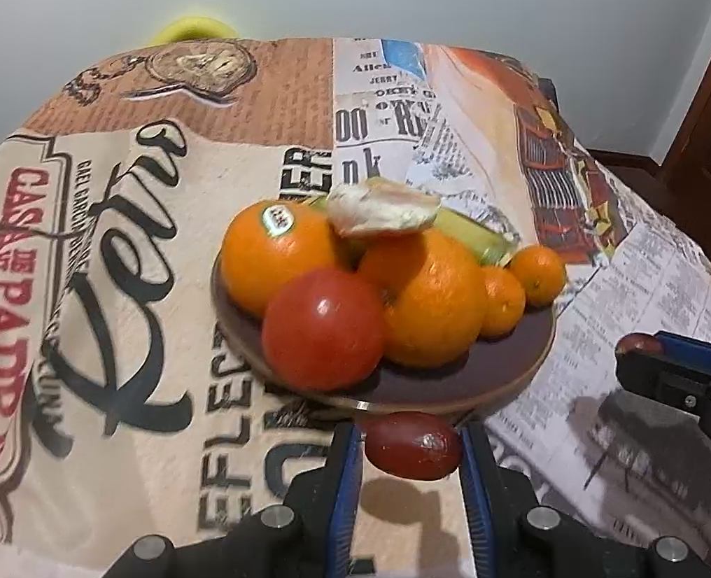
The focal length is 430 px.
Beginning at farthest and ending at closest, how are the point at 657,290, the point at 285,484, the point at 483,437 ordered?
1. the point at 657,290
2. the point at 285,484
3. the point at 483,437

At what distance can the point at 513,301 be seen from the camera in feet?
0.690

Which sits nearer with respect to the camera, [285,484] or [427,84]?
[285,484]

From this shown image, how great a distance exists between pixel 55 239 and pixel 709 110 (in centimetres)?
226.9

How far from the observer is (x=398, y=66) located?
0.459 metres

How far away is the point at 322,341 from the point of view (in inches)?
6.01

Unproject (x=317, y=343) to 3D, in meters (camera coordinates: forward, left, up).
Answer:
(0.152, 0.014, -0.019)

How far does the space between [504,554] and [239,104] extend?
42.2 cm

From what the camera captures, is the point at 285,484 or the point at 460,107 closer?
the point at 285,484

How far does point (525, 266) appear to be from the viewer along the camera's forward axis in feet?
0.734

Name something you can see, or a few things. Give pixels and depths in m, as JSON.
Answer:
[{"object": "newspaper-print cloth", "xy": [63, 296], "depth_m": 0.201}, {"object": "peel", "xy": [381, 210], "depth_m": 0.151}, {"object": "red tomato", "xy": [323, 329], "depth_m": 0.153}, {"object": "dark red oval fruit", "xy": [413, 446], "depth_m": 0.109}, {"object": "dark wooden plate", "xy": [504, 359], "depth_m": 0.204}]

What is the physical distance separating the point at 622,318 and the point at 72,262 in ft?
1.202

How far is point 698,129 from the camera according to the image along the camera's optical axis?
1.449 metres

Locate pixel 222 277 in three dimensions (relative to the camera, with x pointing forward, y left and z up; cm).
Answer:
(21.9, 7.0, 0.7)

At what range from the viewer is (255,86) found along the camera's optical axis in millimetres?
414

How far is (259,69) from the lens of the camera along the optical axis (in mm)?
438

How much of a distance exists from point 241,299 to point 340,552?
14.1 centimetres

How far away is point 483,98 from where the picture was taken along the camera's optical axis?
0.425 metres
